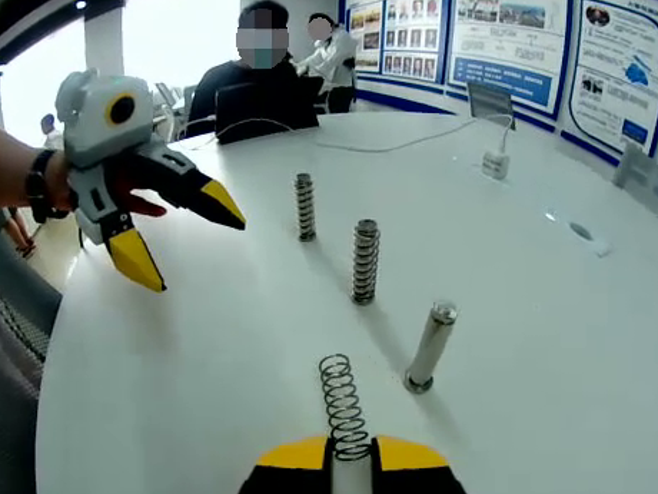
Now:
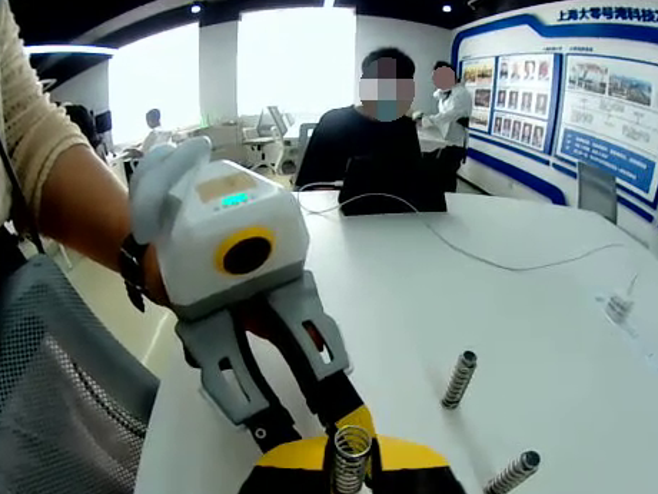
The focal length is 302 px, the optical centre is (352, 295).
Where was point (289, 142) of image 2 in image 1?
[178, 112]
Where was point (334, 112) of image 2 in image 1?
[213, 70]
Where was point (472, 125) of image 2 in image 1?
[362, 67]
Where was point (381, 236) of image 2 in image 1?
[254, 151]
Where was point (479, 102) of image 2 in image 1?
[369, 45]
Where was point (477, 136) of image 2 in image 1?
[367, 78]
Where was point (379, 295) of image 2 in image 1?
[248, 186]
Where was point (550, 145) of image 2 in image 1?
[441, 75]
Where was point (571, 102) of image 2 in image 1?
[461, 32]
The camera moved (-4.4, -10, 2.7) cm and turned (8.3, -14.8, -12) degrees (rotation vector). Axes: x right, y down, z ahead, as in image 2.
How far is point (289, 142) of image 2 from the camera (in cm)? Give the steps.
In image 1: (178, 112)
Lens distortion: too large to triangulate
Depth by eye ≈ 186.2 cm
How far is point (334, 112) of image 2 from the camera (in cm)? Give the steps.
In image 1: (213, 70)
Lens distortion: too large to triangulate
Depth by eye ≈ 103.7 cm
